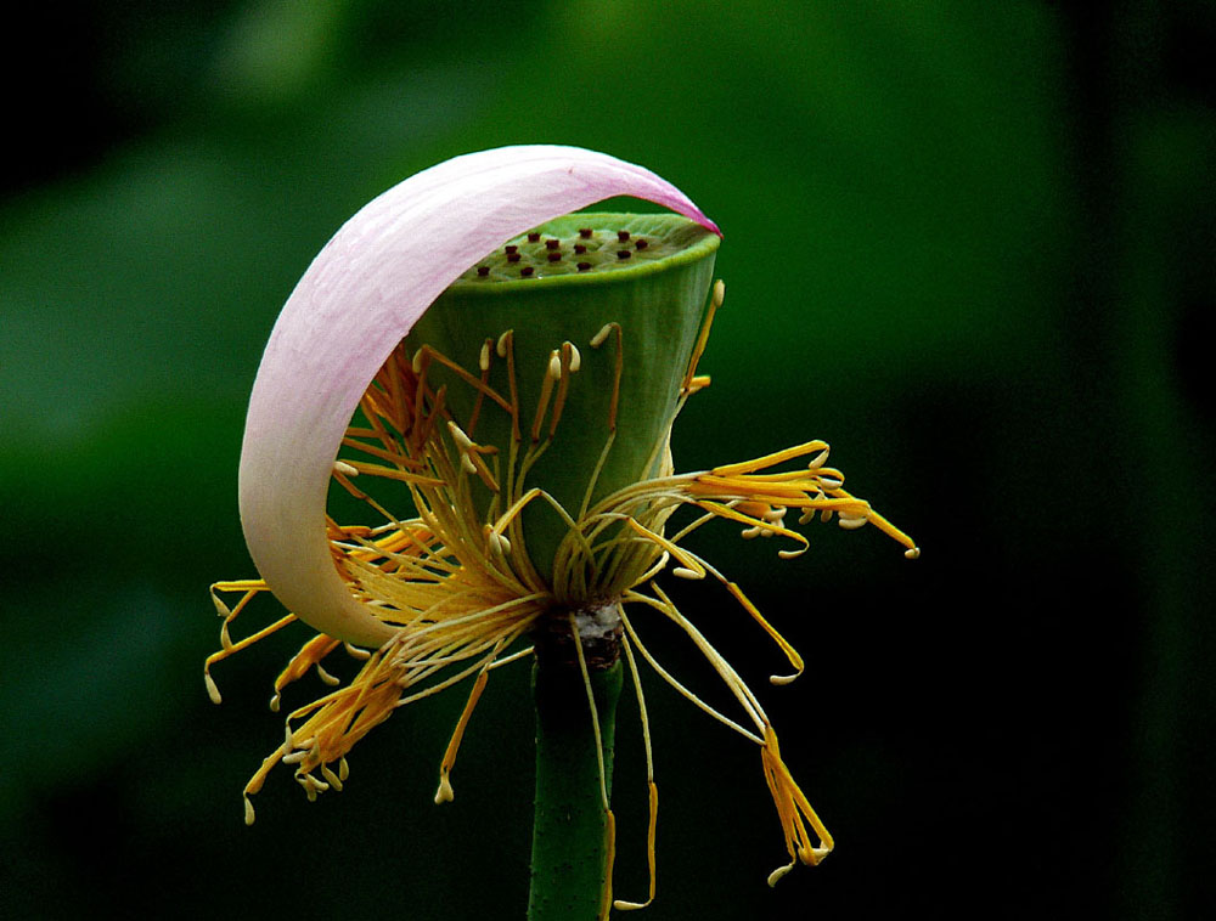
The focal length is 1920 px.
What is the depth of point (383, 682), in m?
0.213
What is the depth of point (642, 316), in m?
0.195
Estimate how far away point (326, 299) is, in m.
0.181
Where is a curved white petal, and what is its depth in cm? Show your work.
Pixel: (371, 328)
Edge pixels: (247, 540), (524, 146)
Apparent span = sqrt((524 - 247)^2 + (540 - 146)^2) = 482 px
Actual span: about 4.6 cm
Depth = focal length * actual span / apparent span = 1920 * 4.6 / 482 = 18.3 cm
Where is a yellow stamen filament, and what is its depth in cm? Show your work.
Pixel: (649, 785)
Edge pixels: (628, 637), (645, 907)
Apparent span = sqrt((645 - 628)^2 + (907 - 637)^2) = 271 px
Actual span: about 3.0 cm
Depth = focal length * actual span / apparent span = 1920 * 3.0 / 271 = 21.3 cm
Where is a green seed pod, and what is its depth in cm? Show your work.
Pixel: (570, 360)
Edge pixels: (487, 520), (640, 218)
Apparent span = sqrt((640 - 487)^2 + (520 - 218)^2) = 339 px
Actual span: about 3.5 cm
Depth = focal length * actual span / apparent span = 1920 * 3.5 / 339 = 19.8 cm
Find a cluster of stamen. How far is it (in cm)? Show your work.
Pixel: (494, 569)
Edge pixels: (217, 608), (863, 501)
Apparent span = sqrt((863 - 217)^2 + (608 - 501)^2) = 655 px
Actual span: about 7.3 cm
Depth = focal length * actual span / apparent span = 1920 * 7.3 / 655 = 21.4 cm
